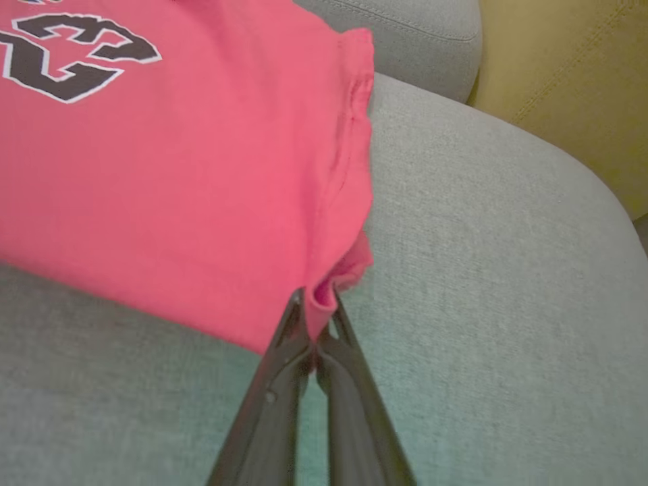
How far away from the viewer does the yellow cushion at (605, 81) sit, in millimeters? approx. 353mm
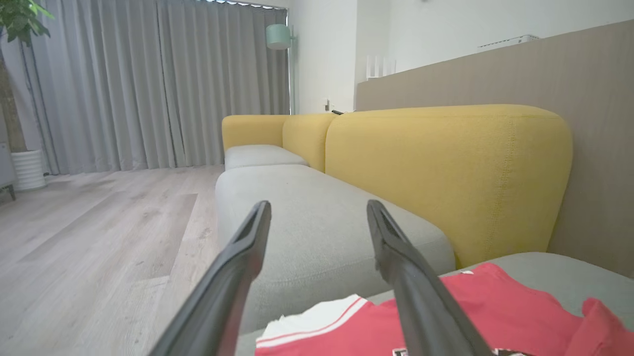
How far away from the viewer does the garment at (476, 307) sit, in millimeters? approx. 318mm
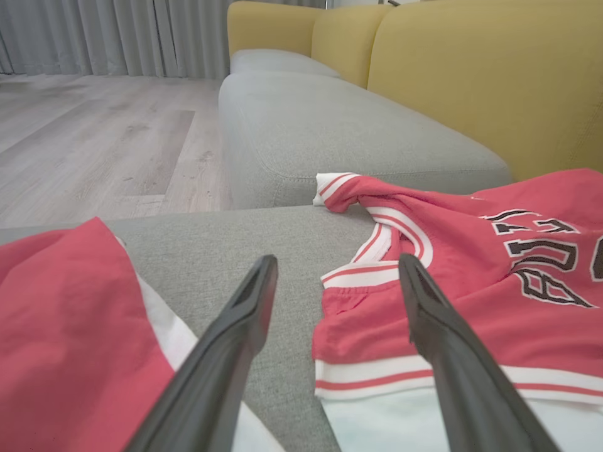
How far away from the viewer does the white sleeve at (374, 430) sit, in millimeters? approx. 131mm
